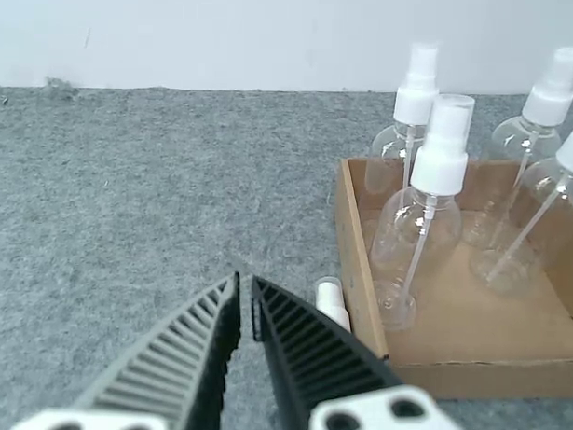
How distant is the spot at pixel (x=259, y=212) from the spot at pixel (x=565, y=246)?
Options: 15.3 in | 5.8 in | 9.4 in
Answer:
9.4 in
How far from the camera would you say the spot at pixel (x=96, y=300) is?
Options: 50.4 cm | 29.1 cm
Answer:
29.1 cm
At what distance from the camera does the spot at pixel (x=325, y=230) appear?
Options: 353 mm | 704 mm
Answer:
353 mm
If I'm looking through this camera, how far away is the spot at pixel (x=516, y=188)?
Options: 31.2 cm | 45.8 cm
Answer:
31.2 cm
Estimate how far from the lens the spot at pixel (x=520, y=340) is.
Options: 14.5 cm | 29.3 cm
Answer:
29.3 cm
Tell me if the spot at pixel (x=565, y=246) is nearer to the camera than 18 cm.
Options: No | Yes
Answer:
No
